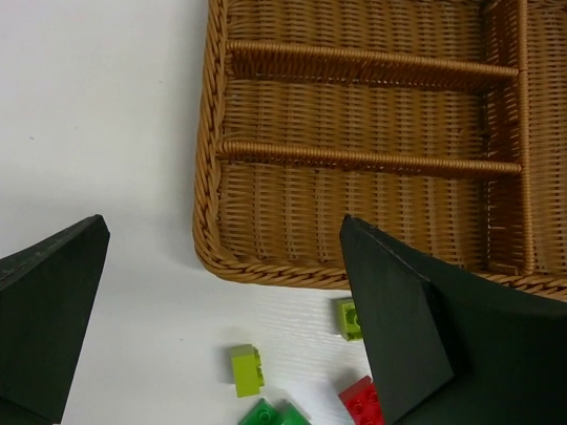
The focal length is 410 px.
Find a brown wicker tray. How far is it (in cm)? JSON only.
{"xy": [390, 84], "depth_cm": 39.1}
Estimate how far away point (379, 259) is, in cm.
11.1
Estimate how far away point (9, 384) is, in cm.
8.7
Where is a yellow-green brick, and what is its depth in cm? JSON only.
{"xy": [245, 357], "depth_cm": 33.7}
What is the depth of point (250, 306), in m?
0.370
